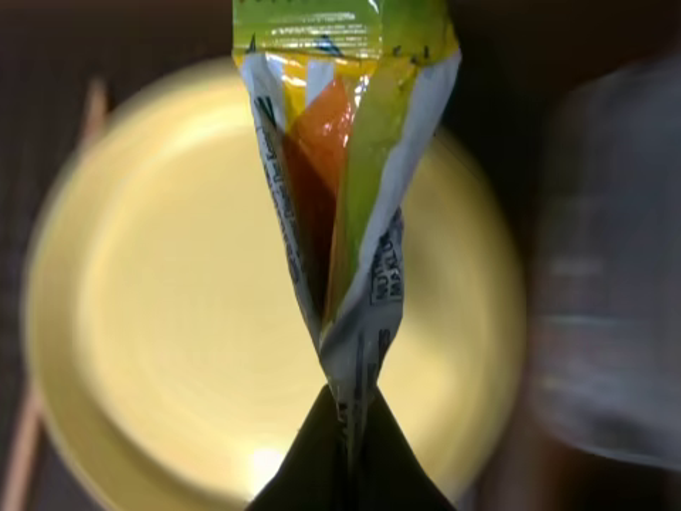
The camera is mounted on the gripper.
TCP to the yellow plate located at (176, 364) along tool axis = 9.0 centimetres.
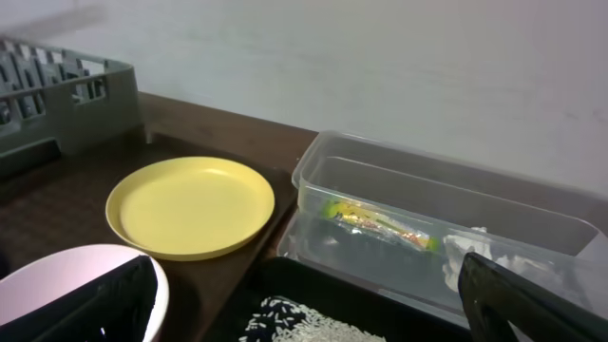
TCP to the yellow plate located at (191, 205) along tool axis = 25.0 centimetres.
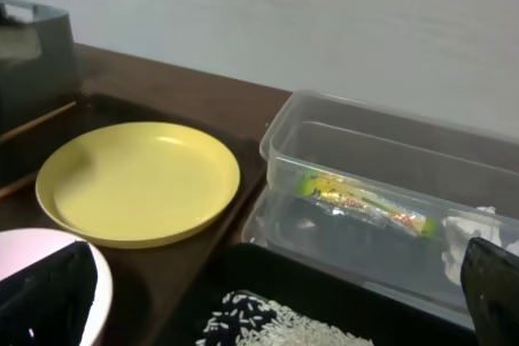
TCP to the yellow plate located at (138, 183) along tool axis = 24.6 centimetres.
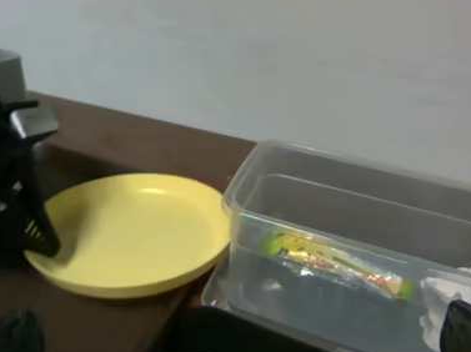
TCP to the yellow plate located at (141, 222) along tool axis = 28.2 centimetres.
